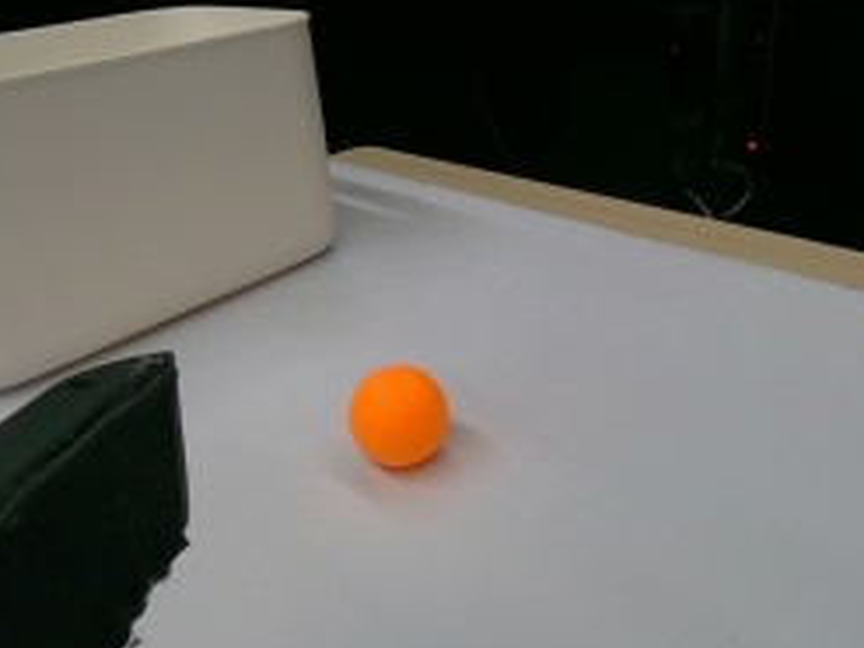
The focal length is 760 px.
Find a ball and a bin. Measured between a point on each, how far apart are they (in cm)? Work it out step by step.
Ball: at (397, 415), depth ≈ 28.8 cm
Bin: at (68, 180), depth ≈ 36.4 cm
Difference across the image ≈ 19.6 cm
Depth difference = 36.4 - 28.8 = 7.6 cm
Distance = √(difference across the image² + depth difference²) = √(19.6² + 7.6²) = 21.0 cm
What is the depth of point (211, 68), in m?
0.399
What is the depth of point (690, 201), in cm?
152.3
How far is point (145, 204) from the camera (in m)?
0.396
